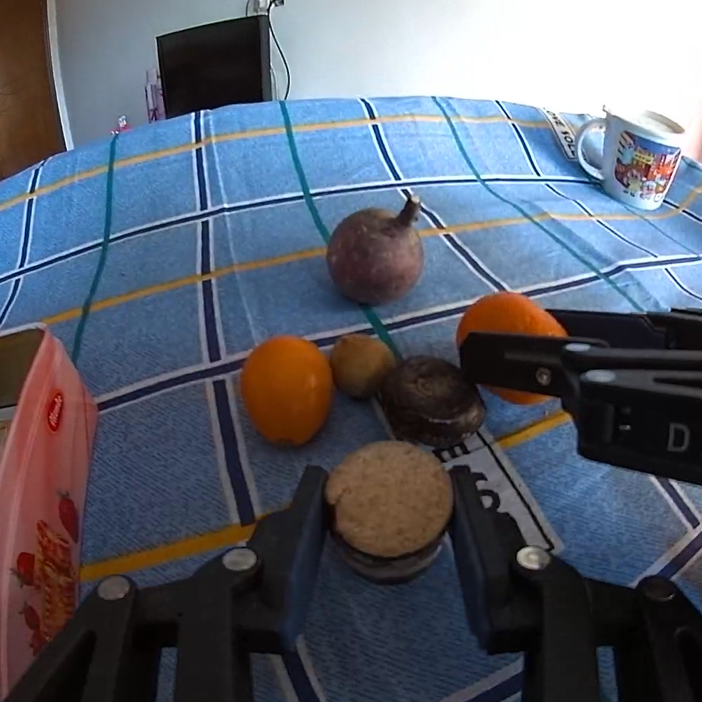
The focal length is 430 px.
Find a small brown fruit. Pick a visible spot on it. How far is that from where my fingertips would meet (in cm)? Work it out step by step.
Where the fingertips would meet: pixel (386, 482), depth ≈ 13.1 cm
Small brown fruit: pixel (361, 361), depth ≈ 16.1 cm
Ahead = object depth − fingertip depth = 16.1 − 13.1 = 3.0 cm
Right of the fingertips ≈ -0.9 cm
Down from the fingertips ≈ -3.8 cm
Straight-line distance = √(ahead² + right² + down²) = √(3.0² + (-0.9)² + (-3.8)²) = 4.9 cm
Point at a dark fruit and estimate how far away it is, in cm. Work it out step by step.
Location: (377, 257)
Opposite edges: (329, 272), (420, 239)
Apparent size = √((420 − 329)² + (272 − 239)²) = 97 px
Physical size ≈ 4.6 cm
Distance from the camera = focal length × physical size / apparent size = 430 × 4.6 / 97 = 20.4 cm
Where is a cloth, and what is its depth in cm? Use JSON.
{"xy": [167, 247], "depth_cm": 25.2}
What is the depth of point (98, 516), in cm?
12.6
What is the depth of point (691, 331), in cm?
13.2
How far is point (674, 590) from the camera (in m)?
0.061
